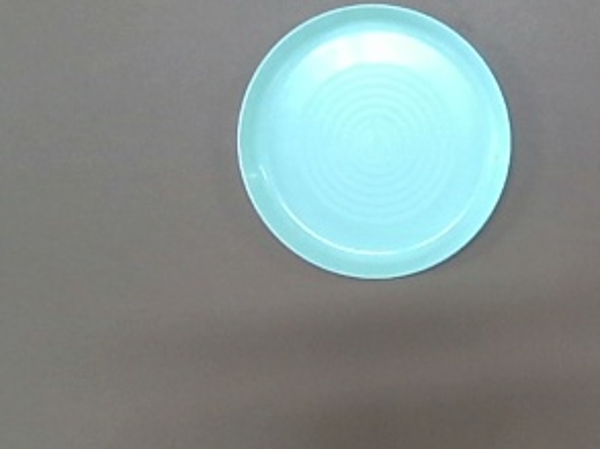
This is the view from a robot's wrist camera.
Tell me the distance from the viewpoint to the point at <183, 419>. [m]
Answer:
Depth: 0.599 m.
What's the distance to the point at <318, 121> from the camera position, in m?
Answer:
About 0.554 m.
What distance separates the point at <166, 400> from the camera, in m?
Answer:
Close to 0.600 m.
